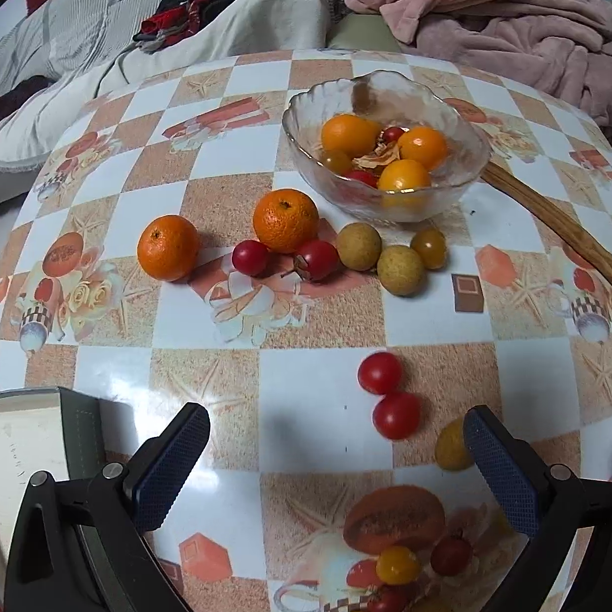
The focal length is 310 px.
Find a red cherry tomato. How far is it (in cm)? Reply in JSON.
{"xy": [380, 371], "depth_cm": 13.8}
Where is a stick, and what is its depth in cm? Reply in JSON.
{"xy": [583, 243], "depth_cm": 18.2}
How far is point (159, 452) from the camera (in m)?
0.072
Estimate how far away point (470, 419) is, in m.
0.101
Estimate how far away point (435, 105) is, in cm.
17.7
